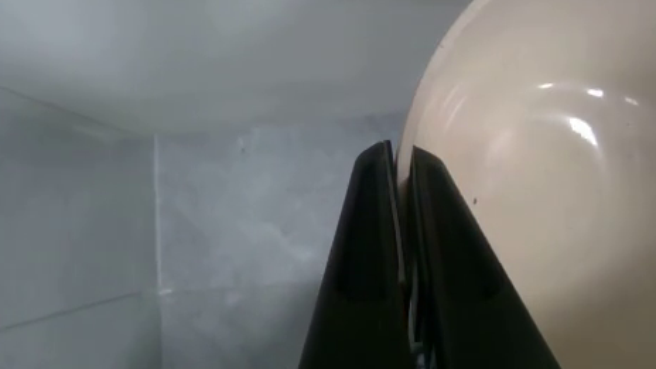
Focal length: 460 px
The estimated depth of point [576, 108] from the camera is 6.5 inches.
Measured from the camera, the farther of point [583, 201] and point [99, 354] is point [99, 354].
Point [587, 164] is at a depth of 6.6 inches.
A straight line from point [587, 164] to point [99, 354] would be 23.1 inches long.
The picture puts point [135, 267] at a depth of 25.7 inches.
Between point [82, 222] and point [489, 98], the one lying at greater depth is point [82, 222].
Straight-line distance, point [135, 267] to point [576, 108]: 24.4 inches.
